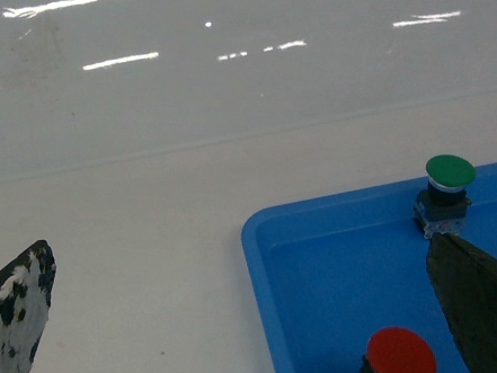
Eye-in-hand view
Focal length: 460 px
- If each object's y is its pixel distance from the top edge of the image, which is nearer zero, the red button at (402, 361) or the green button at (447, 169)?
= the green button
- Scanning the image from right to left, would you reach the red button at (402, 361) before or after the gripper?
= before
- To place a caption next to the green button at (447, 169) inside the gap between the green button at (447, 169) and the gripper, should it sit to the right or left of the green button at (447, 169)?
= left
